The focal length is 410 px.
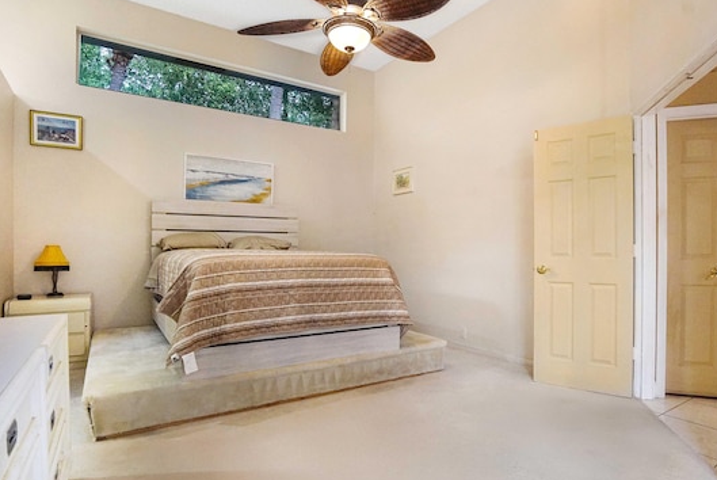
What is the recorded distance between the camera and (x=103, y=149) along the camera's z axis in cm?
421

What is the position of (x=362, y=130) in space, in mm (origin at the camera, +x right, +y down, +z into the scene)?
(74, -1519, 5714)

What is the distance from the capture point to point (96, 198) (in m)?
4.17

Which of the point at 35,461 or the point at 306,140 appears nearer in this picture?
the point at 35,461

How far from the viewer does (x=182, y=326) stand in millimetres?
2457

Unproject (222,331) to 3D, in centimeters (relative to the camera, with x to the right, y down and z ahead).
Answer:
(-81, 56, 251)

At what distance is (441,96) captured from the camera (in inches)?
183

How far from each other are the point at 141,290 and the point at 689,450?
4619 millimetres

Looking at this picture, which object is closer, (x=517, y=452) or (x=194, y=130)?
(x=517, y=452)

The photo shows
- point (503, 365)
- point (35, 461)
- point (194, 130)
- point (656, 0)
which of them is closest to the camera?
point (35, 461)

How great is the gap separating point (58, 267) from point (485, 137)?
13.7 ft

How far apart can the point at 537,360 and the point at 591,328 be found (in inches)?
19.3

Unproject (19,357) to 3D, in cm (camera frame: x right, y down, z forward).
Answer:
(-91, 32, 116)

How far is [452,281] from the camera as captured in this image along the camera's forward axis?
14.5 feet

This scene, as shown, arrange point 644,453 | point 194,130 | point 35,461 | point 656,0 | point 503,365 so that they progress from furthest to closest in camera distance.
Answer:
point 194,130, point 503,365, point 656,0, point 644,453, point 35,461

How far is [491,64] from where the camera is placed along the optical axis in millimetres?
4063

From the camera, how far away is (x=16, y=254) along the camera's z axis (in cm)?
382

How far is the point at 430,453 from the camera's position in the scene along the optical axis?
6.67ft

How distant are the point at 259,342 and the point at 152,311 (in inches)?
83.8

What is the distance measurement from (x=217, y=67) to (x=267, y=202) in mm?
1647

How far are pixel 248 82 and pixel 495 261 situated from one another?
3607 millimetres

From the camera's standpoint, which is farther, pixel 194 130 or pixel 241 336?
pixel 194 130

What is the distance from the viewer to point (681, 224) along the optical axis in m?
3.02
